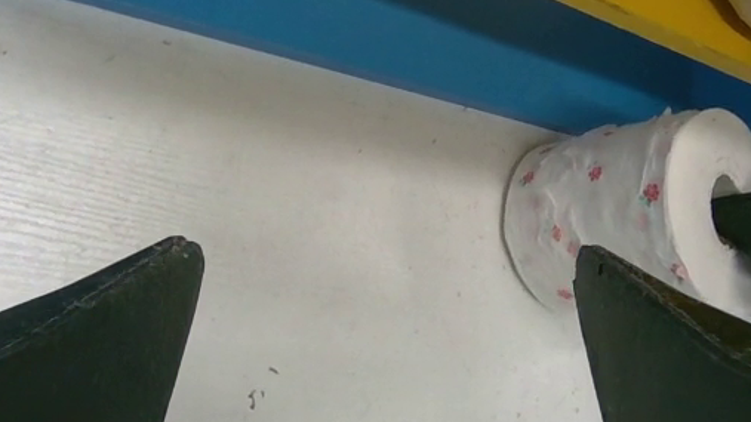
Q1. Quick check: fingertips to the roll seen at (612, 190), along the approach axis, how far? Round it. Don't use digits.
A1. thirteen centimetres

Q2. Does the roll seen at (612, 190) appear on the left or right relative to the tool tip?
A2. right

